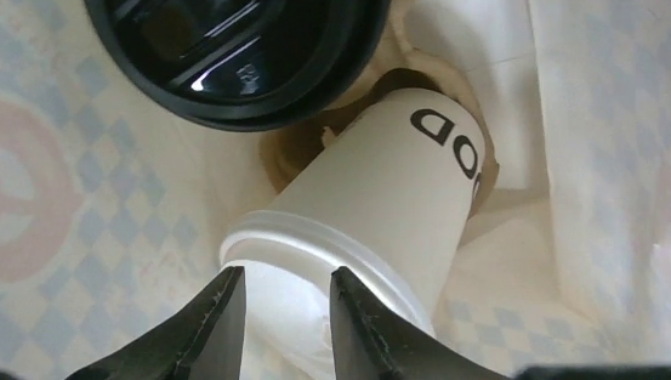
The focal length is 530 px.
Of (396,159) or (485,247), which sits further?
(485,247)

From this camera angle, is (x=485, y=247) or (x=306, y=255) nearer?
(x=306, y=255)

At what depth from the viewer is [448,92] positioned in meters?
0.28

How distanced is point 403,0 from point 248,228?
0.502 feet

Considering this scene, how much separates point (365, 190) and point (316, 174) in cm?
2.2

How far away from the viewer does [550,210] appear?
0.32 m

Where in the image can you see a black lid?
(231, 5)

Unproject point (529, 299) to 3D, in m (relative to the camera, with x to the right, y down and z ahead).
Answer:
(0.127, 0.072, 0.355)

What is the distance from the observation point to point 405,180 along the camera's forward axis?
0.696 feet

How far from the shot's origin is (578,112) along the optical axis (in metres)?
0.29

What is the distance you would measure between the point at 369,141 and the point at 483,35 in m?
0.10

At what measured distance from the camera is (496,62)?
286mm

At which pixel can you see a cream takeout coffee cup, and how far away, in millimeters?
[393,192], 203 millimeters

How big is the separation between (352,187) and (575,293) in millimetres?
221

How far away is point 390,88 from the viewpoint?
282 millimetres

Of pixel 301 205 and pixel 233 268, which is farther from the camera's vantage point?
pixel 301 205

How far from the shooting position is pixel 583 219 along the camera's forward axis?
1.063 ft

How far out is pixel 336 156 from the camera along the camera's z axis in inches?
8.68

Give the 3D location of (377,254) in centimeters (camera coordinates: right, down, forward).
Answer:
(1.4, 2.2, 17.7)
